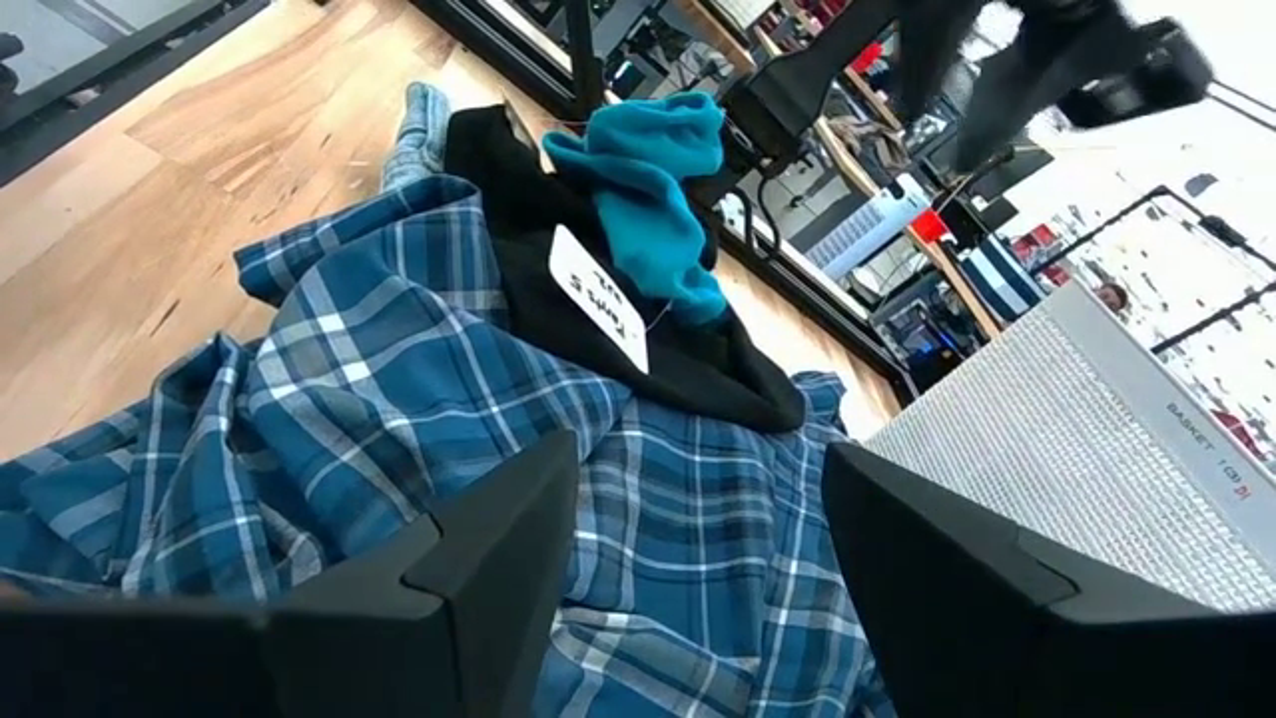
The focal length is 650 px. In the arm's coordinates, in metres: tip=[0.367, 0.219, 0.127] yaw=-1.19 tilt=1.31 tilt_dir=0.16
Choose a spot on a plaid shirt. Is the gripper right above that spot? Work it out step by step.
Plaid shirt: at (294, 439)
Going straight down, the gripper lands: below the image
Error right in the image ≈ -0.052 m
Error up in the image ≈ 0.031 m
Image right, in the arm's axes = (cos(yaw), sin(yaw)) = (cos(-1.19), sin(-1.19)) = (0.372, -0.928)
Image up, in the arm's axes = (-sin(yaw), cos(yaw)) = (0.928, 0.372)
Move = error right × image right + error up × image up = -0.052 × (0.372, -0.928) + 0.031 × (0.928, 0.372) = (0.009, 0.060) m
New position = tip + move = (0.367, 0.219) + (0.009, 0.060) = (0.376, 0.279) m
Length of the move = √(0.009² + 0.060²) = 0.061 m
Lined up (within 0.02 m)? 0.061 ≥ 0.02, so no
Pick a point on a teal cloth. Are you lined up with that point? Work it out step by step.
Teal cloth: at (648, 146)
Going straight down, the gripper lands: below the image
Error right in the image ≈ 0.013 m
Error up in the image ≈ 0.203 m
Image right, in the arm's axes = (cos(yaw), sin(yaw)) = (cos(-1.19), sin(-1.19)) = (0.372, -0.928)
Image up, in the arm's axes = (-sin(yaw), cos(yaw)) = (0.928, 0.372)
Move = error right × image right + error up × image up = 0.013 × (0.372, -0.928) + 0.203 × (0.928, 0.372) = (0.193, 0.063) m
New position = tip + move = (0.367, 0.219) + (0.193, 0.063) = (0.560, 0.282) m
Length of the move = √(0.193² + 0.063²) = 0.203 m
Lined up (within 0.02 m)? 0.203 ≥ 0.02, so no
